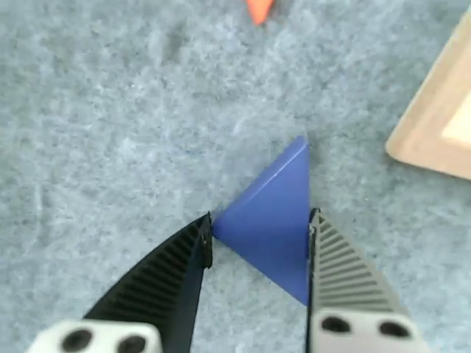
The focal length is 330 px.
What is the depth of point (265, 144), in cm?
11.0
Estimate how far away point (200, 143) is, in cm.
10.8
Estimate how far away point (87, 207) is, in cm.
11.7
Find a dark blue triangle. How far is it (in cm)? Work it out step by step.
Position in the image: (275, 220)
Endpoints: (216, 218), (309, 221)
Size in the image = √((309 − 216)² + (221 − 218)²) = 93 px
Real size ≈ 3.3 cm
Depth = focal length × real size ÷ size in the image = 330 × 3.3 ÷ 93 = 11.7 cm
